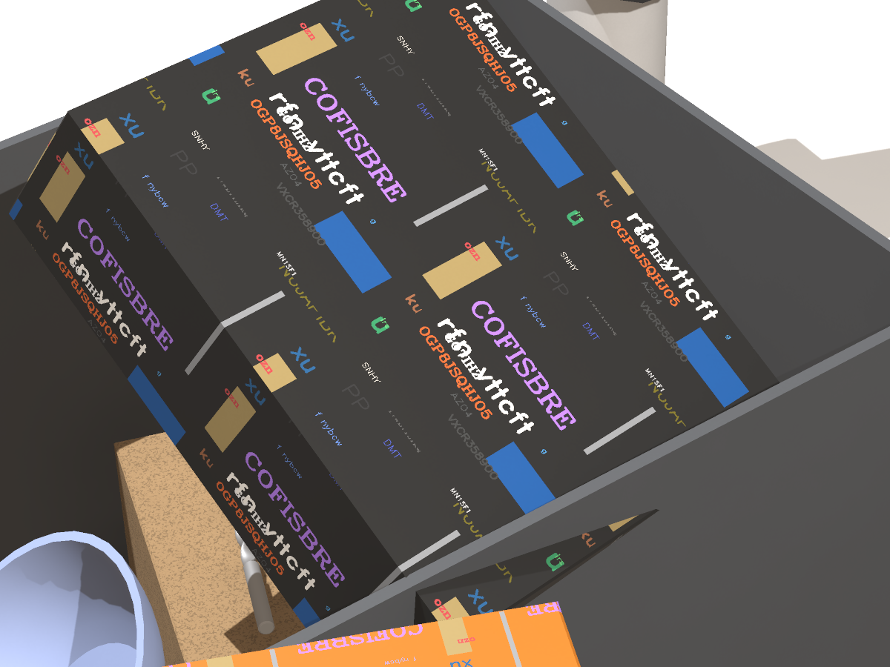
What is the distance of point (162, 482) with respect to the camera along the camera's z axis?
972mm

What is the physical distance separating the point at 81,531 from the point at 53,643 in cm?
18.6

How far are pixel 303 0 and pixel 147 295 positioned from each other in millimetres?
633

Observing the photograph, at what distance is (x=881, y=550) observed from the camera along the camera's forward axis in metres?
0.896

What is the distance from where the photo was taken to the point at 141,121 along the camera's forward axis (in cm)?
79.3

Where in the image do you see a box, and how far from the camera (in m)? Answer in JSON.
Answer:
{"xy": [380, 295], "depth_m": 0.800}

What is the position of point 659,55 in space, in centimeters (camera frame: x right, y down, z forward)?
(9.2, -12.0, 117.3)

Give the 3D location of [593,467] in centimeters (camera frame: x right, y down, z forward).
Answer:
(4.4, 3.9, 80.3)

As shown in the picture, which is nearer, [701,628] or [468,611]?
[468,611]

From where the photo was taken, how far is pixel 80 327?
38.83 inches

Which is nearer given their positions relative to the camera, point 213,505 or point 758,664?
point 758,664

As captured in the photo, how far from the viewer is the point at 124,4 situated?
1406 mm

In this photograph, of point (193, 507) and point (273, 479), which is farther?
point (193, 507)

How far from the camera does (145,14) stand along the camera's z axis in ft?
4.584

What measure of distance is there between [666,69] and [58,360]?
460 millimetres

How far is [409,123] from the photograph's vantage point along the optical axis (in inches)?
32.93

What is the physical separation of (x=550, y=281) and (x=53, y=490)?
0.271m

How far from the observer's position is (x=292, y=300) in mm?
786
